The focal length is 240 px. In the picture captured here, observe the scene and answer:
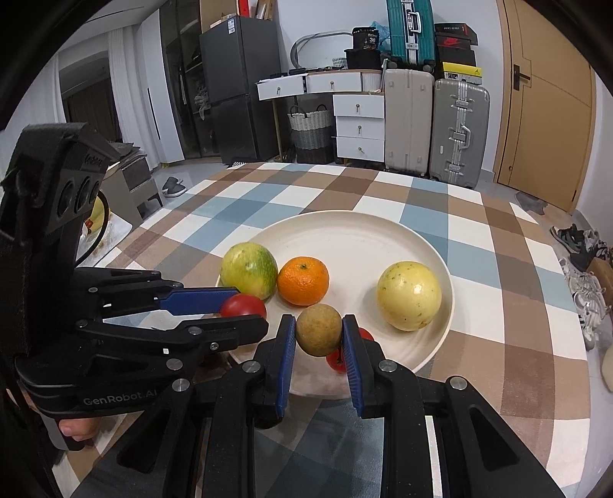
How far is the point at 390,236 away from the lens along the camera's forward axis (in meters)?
0.254

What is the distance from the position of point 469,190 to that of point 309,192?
1.010 feet

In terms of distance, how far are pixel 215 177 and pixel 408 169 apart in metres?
1.763

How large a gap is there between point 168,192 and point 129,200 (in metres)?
0.936

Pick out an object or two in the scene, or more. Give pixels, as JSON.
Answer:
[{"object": "little tomato", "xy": [339, 360]}]

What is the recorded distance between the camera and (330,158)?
213.2 cm

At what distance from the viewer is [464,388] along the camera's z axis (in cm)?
6.6

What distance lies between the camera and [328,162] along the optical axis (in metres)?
2.142

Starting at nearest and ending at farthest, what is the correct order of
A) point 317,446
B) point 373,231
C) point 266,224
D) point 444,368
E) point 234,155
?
point 317,446 → point 444,368 → point 373,231 → point 266,224 → point 234,155

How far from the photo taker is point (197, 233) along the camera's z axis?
331 millimetres

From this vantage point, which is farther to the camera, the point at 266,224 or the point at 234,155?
the point at 234,155

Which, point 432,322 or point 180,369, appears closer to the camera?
point 180,369

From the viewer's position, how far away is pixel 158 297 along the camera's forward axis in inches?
5.10

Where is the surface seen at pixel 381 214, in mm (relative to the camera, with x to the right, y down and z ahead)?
(90, -71, 319)

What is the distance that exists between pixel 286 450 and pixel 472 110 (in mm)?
2088

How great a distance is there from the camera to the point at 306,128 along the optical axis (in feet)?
6.128

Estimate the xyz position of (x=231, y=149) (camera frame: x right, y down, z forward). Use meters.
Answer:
(-0.941, -1.269, 2.227)

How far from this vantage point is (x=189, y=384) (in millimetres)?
69
